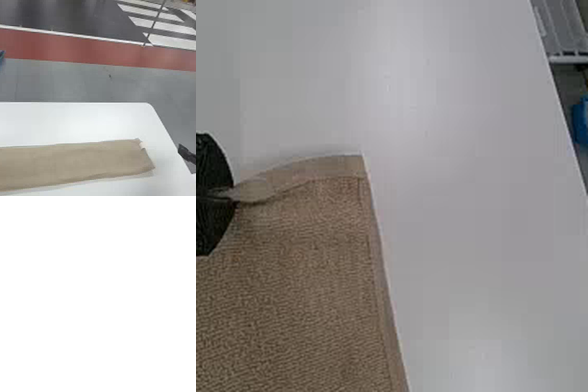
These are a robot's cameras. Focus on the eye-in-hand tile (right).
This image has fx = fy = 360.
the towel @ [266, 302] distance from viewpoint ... 203 millimeters.
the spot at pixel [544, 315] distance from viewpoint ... 314 millimeters.
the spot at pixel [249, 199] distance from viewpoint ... 203 millimeters.
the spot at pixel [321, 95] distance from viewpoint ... 246 millimeters.
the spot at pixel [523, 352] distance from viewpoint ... 295 millimeters.
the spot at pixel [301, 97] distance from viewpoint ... 238 millimeters.
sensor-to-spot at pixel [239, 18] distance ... 227 millimeters.
